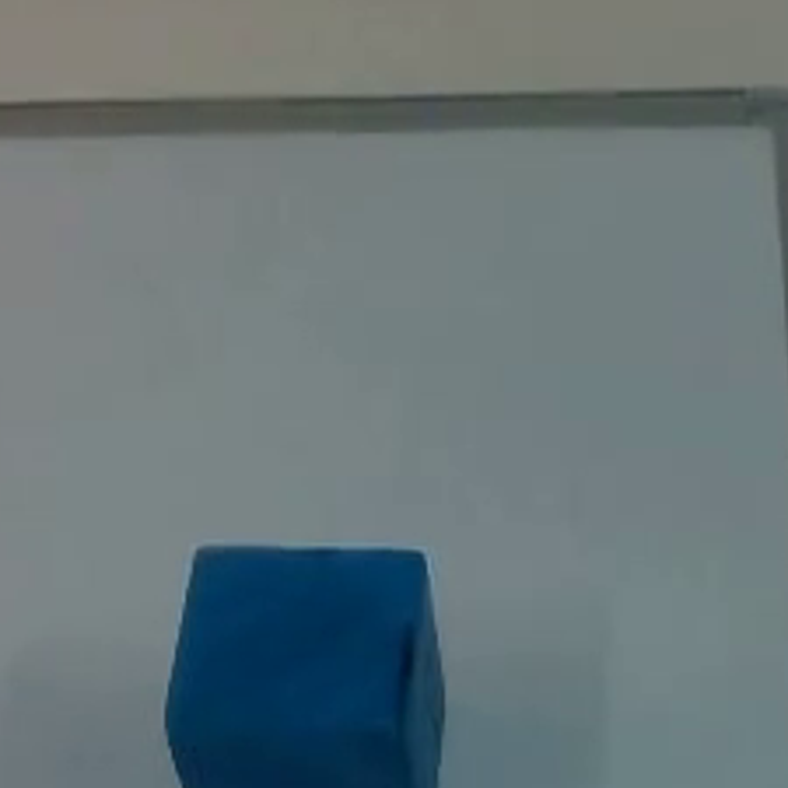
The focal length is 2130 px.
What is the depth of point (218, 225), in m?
0.594
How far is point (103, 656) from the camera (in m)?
0.491
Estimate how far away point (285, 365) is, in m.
0.555
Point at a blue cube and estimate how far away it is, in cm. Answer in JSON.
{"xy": [309, 677], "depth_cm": 41.6}
